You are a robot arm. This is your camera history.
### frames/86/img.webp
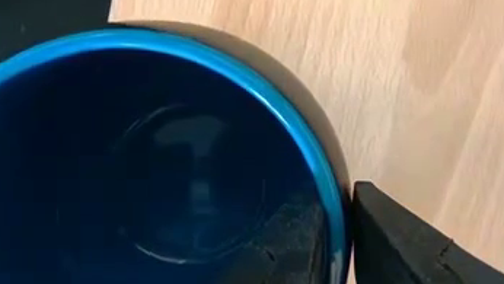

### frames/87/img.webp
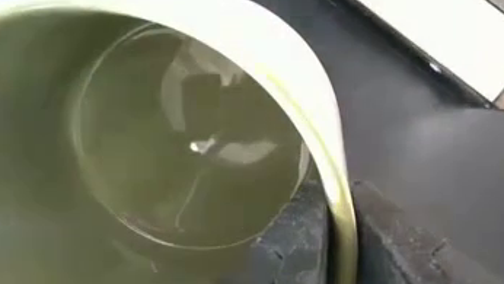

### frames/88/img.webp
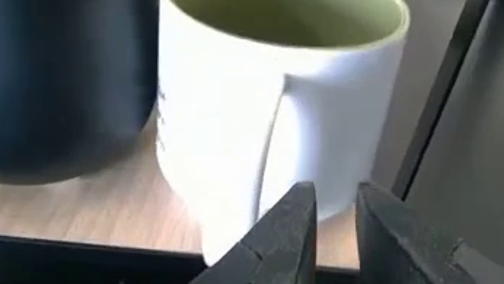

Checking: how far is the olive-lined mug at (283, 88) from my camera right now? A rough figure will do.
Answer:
6 inches
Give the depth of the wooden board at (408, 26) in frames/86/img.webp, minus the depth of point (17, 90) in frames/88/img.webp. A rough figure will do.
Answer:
1 inch
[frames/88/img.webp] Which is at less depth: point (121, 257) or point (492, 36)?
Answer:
point (121, 257)
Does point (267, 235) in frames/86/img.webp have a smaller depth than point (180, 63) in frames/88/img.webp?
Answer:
yes
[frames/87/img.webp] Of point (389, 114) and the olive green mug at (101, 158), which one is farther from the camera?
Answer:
point (389, 114)
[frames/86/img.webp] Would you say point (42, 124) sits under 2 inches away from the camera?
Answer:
no
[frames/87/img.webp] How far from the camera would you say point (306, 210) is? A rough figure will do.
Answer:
3 inches
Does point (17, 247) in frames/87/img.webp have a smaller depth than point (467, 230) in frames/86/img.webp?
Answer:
yes
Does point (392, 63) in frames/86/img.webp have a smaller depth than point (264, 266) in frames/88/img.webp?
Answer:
no
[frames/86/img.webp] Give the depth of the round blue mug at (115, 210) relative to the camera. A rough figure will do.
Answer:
6 inches
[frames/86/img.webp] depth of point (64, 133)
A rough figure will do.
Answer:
5 inches
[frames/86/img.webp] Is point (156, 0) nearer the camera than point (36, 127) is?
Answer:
no
